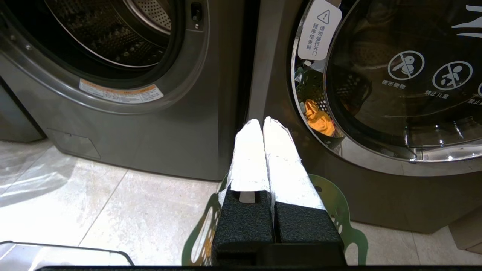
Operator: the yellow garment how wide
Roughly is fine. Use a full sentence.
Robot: The yellow garment is roughly 4 centimetres across.
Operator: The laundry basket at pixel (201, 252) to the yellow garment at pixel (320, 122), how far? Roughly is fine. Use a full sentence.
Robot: The straight-line distance between the laundry basket at pixel (201, 252) and the yellow garment at pixel (320, 122) is 35 centimetres.
